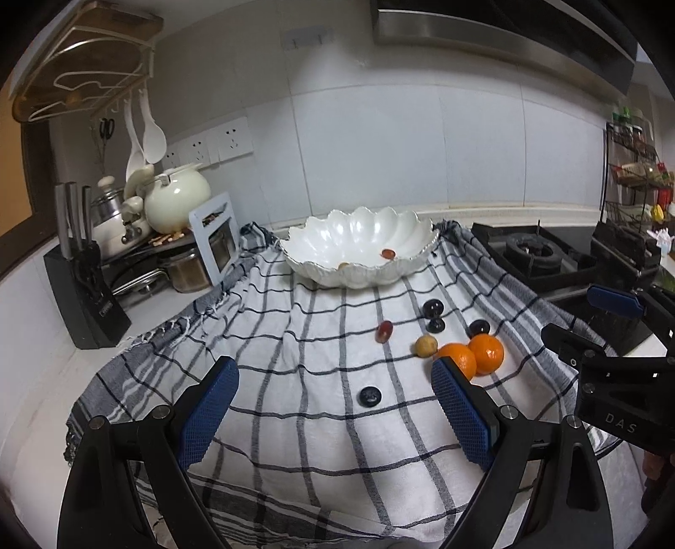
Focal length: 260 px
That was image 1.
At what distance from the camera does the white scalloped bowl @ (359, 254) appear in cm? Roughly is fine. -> 51 centimetres
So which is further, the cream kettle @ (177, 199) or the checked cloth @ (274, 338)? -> The cream kettle
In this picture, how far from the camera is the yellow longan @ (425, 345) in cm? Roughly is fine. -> 27 centimetres
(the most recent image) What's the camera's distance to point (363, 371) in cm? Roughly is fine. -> 27 centimetres
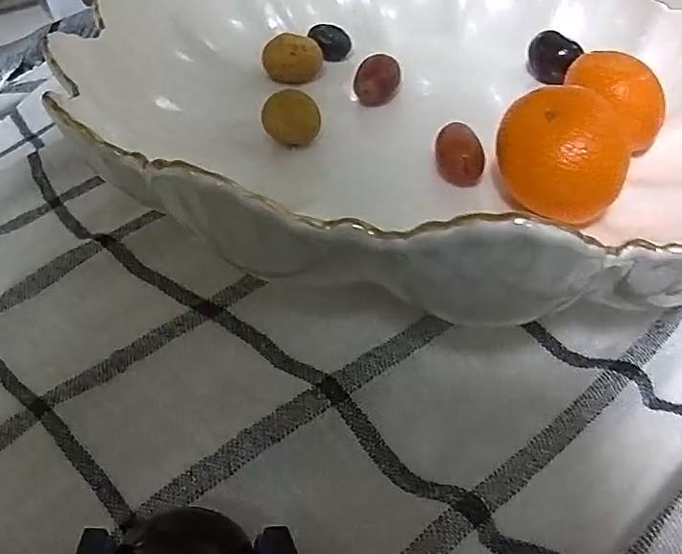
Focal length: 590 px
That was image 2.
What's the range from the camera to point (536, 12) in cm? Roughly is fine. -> 28 centimetres
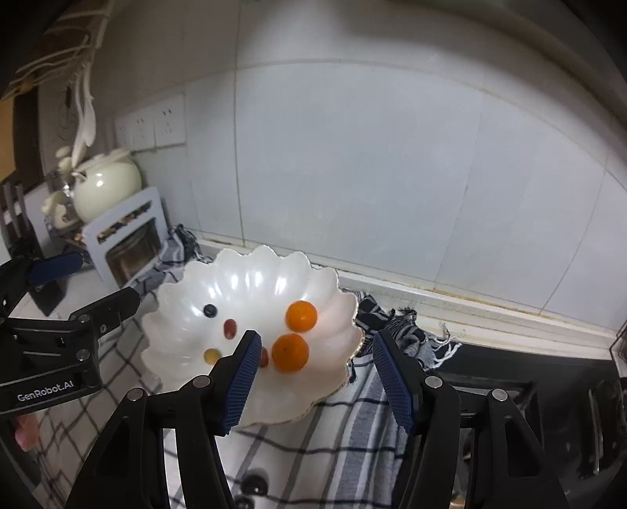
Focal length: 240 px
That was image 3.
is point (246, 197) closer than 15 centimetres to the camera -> No
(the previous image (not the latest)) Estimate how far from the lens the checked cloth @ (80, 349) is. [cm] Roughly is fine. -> 17 centimetres
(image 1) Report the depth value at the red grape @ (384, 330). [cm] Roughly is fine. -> 31 centimetres
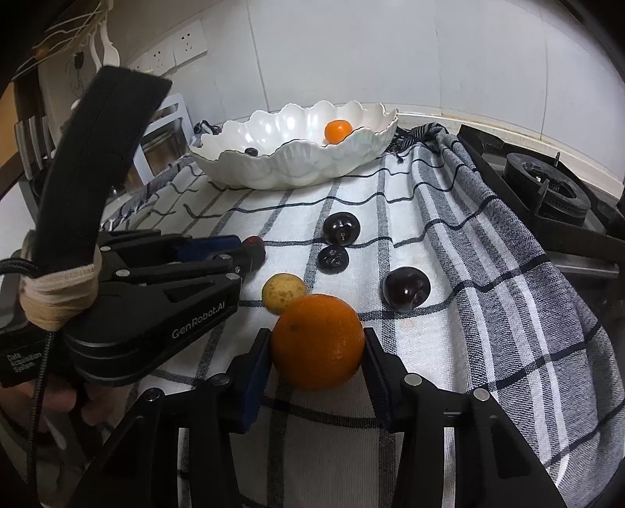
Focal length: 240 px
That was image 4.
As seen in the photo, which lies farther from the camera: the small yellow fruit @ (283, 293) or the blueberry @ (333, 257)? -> The blueberry
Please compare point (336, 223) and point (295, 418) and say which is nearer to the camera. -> Point (295, 418)
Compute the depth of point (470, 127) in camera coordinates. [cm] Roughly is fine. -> 21 centimetres
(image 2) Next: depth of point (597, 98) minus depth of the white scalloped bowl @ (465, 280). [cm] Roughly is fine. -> 6 centimetres
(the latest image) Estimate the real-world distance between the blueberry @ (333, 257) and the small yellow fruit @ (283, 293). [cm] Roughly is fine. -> 5 centimetres
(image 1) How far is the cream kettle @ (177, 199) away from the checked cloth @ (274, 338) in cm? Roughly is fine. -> 34 centimetres
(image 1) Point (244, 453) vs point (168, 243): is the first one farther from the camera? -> No
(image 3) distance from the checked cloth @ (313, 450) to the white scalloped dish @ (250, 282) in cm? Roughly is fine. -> 26 centimetres
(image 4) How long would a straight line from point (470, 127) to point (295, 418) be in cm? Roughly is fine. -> 34 centimetres
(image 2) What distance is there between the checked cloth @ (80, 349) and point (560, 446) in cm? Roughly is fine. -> 14 centimetres
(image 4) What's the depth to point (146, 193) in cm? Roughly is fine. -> 32 centimetres
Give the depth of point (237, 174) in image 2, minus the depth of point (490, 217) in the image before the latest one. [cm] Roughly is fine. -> -5 centimetres
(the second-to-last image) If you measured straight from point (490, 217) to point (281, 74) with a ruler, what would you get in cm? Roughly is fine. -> 34 centimetres
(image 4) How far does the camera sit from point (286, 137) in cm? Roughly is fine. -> 37 centimetres
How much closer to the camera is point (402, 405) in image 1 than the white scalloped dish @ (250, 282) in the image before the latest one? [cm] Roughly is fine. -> 15 centimetres
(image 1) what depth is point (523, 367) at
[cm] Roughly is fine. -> 22 centimetres
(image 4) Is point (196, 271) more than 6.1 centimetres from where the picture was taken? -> Yes
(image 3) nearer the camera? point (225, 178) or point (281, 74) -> Point (281, 74)
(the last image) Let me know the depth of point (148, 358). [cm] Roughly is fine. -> 6 centimetres
